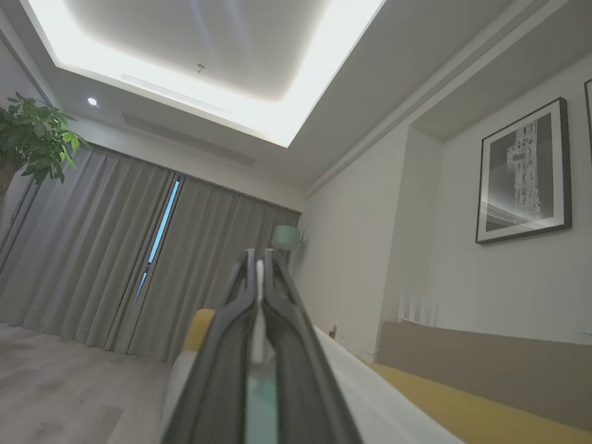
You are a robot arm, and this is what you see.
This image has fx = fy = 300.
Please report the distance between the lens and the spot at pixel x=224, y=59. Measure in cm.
214.0 cm
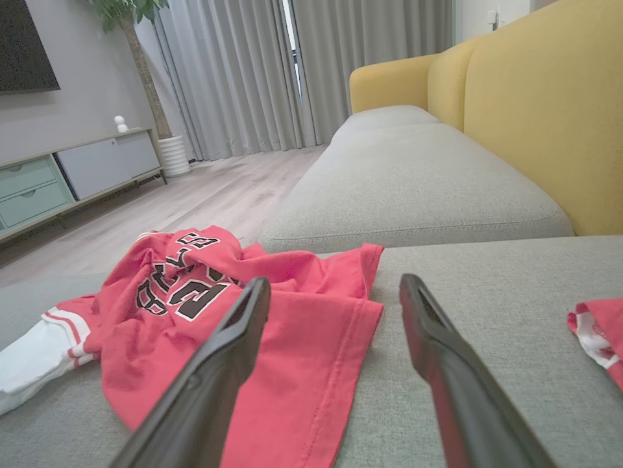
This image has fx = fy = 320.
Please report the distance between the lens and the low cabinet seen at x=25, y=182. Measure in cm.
184.1 cm
